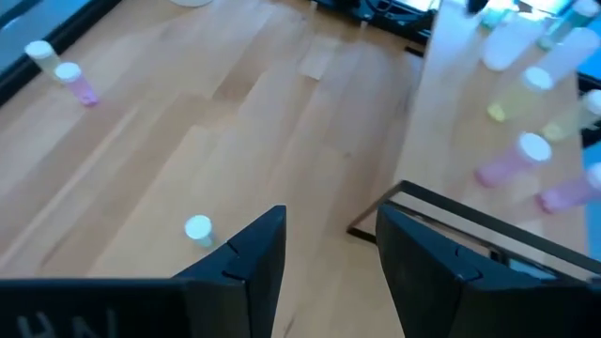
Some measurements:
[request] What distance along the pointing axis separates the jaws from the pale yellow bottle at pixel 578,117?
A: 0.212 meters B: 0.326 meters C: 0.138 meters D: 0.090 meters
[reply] A
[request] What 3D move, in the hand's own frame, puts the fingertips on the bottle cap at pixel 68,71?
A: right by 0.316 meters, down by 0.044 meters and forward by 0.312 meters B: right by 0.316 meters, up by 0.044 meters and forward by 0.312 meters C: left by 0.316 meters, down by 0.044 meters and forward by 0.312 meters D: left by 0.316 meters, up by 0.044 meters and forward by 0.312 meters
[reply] D
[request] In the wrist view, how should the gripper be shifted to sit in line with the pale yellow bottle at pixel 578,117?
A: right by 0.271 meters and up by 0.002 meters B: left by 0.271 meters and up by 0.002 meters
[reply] A
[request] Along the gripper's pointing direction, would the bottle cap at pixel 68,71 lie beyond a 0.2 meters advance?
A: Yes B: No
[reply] A
